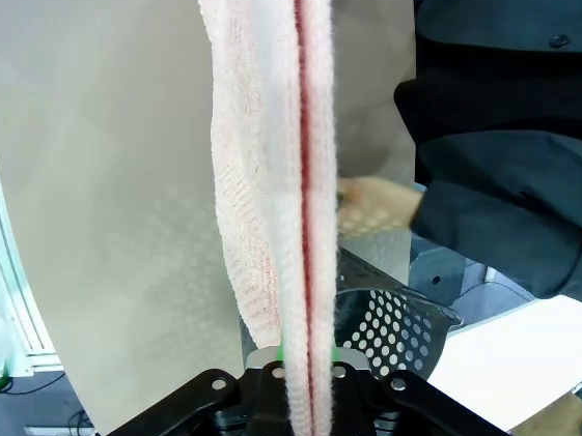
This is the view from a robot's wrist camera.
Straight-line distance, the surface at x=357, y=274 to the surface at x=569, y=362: 1.20 m.
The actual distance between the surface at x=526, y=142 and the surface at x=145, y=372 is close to 0.62 m.
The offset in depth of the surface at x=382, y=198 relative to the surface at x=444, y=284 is -0.83 m.
